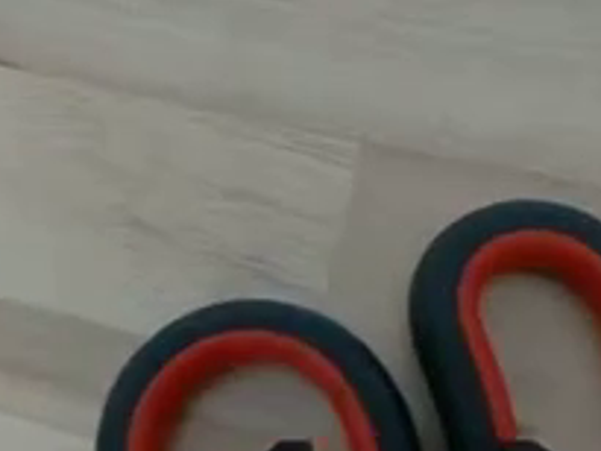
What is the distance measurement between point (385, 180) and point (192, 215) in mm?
25

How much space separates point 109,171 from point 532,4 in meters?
0.059

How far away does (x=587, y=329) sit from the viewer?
0.114 m

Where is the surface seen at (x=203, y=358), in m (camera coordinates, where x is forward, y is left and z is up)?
(0.113, 0.012, -0.016)

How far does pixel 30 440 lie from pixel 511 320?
0.060 m

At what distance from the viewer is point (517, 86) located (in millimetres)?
125

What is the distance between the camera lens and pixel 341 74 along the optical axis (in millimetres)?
125

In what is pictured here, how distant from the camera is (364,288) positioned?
0.382ft

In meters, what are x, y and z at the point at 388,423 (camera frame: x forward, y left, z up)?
(0.108, -0.010, -0.023)

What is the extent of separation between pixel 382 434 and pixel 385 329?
13 millimetres

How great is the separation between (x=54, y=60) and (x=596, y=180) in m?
0.072

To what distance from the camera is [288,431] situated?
0.111m

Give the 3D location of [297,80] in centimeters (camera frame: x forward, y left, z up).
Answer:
(12.5, 0.0, 1.8)

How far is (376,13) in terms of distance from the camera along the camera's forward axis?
5.03 inches

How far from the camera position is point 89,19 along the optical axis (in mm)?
128

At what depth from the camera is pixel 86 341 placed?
11.7cm

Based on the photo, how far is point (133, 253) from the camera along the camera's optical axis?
12.0 cm
